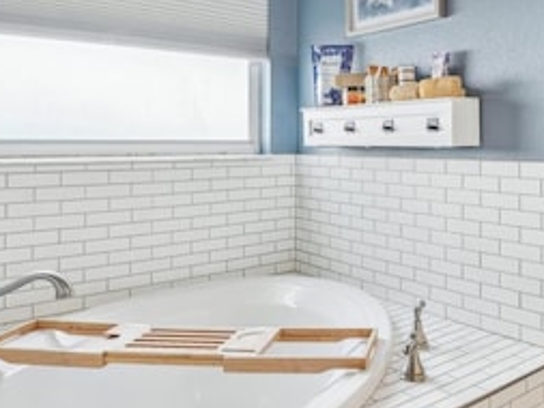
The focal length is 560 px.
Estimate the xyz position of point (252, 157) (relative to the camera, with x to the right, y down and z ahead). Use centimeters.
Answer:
(-6, -21, 256)

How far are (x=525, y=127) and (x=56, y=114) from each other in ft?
5.64

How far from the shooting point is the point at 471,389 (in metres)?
1.37

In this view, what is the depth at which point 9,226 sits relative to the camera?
2129mm

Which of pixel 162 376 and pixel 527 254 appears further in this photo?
pixel 162 376

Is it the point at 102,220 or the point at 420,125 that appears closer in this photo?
the point at 420,125

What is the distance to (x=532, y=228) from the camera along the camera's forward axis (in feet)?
5.21

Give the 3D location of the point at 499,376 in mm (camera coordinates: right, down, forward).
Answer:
(606, 461, 1428)

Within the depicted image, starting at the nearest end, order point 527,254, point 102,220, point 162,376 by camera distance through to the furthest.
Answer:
point 527,254 < point 162,376 < point 102,220

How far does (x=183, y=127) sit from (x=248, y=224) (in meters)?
0.50

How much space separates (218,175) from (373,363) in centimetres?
125

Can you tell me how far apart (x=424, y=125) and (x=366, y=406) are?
2.94 ft

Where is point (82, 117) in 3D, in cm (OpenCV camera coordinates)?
(-68, -35, 238)

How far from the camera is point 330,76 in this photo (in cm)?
229

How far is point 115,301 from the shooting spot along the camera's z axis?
7.46 ft

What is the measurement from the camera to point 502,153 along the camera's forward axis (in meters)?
1.67

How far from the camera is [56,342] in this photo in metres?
1.87

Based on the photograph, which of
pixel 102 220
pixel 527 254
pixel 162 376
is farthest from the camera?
pixel 102 220

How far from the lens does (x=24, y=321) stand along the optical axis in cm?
219

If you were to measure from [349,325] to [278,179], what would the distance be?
37.1 inches

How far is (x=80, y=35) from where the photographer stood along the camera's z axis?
2270 mm

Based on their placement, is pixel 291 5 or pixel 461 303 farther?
pixel 291 5

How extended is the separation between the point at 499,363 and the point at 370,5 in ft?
4.66
